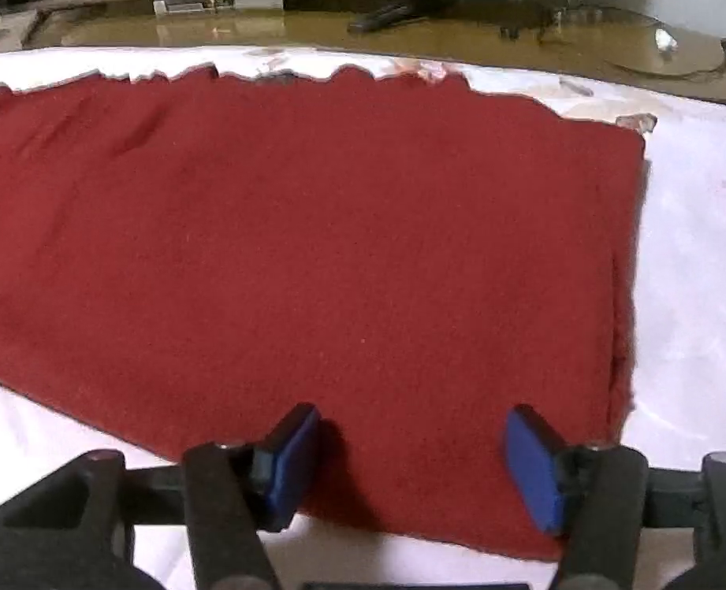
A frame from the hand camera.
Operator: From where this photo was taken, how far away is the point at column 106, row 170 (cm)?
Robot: It's roughly 28 cm from the lens.
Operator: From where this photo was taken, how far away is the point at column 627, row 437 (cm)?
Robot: It's 15 cm away.
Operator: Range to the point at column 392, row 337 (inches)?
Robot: 7 in from the camera.
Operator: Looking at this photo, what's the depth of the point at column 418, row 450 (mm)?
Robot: Depth: 150 mm.
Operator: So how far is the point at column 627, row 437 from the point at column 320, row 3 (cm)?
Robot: About 92 cm.
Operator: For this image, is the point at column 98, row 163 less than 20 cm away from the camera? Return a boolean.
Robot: False
